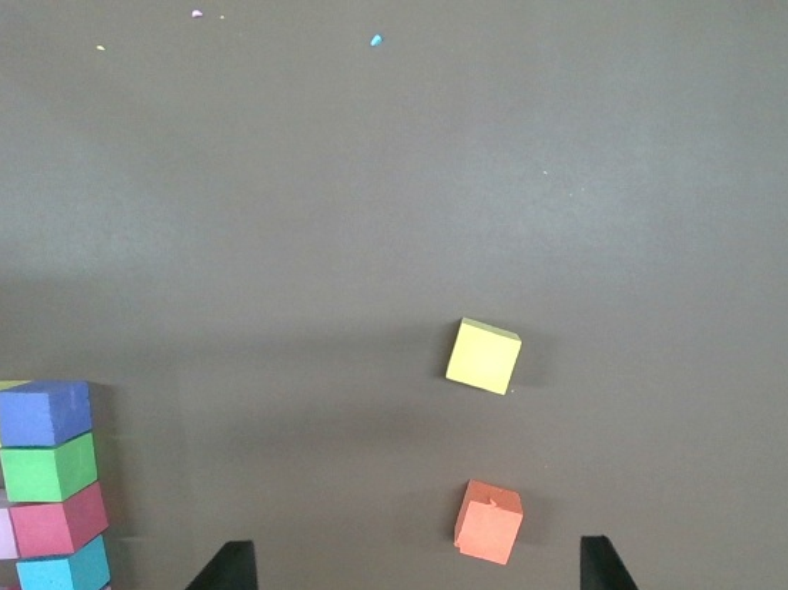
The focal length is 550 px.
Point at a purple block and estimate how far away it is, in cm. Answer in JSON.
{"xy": [43, 412], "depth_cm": 57.0}
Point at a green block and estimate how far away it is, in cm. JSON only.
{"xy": [43, 476], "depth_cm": 57.9}
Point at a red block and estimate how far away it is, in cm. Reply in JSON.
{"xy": [489, 519], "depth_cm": 58.4}
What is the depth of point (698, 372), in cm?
61.2
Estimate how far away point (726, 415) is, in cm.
62.0
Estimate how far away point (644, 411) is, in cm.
62.1
